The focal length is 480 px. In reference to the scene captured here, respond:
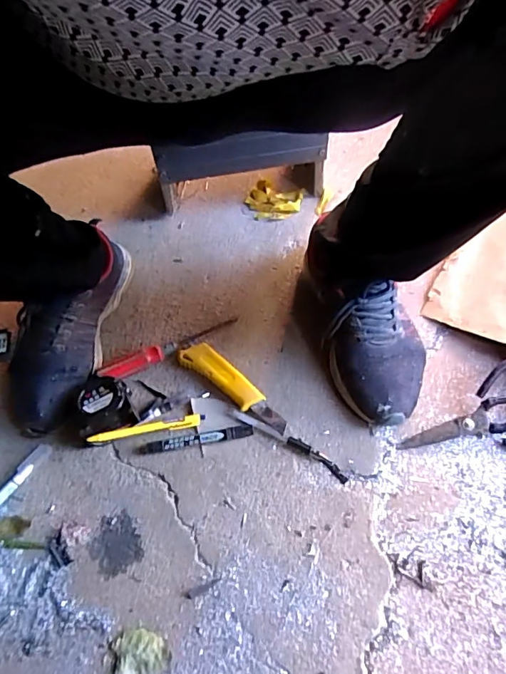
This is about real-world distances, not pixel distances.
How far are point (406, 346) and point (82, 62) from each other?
429mm

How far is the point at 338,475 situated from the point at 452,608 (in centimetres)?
16.4

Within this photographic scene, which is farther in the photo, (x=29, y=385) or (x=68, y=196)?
(x=68, y=196)

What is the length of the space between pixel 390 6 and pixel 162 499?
0.492 meters

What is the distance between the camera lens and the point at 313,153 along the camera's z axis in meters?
0.697

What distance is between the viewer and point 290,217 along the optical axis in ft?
2.448

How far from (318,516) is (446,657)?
0.553 ft

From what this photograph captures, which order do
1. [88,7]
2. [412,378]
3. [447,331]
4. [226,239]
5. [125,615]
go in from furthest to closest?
[226,239] → [447,331] → [412,378] → [125,615] → [88,7]

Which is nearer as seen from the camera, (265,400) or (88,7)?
(88,7)

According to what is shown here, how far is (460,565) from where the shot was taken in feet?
1.601

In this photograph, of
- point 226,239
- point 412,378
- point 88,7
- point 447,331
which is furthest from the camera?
point 226,239

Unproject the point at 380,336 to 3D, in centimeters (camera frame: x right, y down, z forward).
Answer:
(14.8, 0.0, 56.1)

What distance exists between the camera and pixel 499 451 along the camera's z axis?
543mm

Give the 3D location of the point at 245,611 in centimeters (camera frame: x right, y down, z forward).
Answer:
(-0.7, 27.2, 47.7)

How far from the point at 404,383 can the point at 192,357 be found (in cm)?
26.3

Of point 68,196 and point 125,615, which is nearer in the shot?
point 125,615

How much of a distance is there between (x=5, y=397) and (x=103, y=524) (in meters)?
0.221

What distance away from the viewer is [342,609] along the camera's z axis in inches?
18.60

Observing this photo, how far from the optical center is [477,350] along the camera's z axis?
605mm

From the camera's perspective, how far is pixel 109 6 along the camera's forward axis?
219mm

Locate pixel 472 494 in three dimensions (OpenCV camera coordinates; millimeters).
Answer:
(239, 171, 524)

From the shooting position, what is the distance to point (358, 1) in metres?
0.218

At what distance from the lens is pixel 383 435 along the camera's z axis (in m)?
0.560
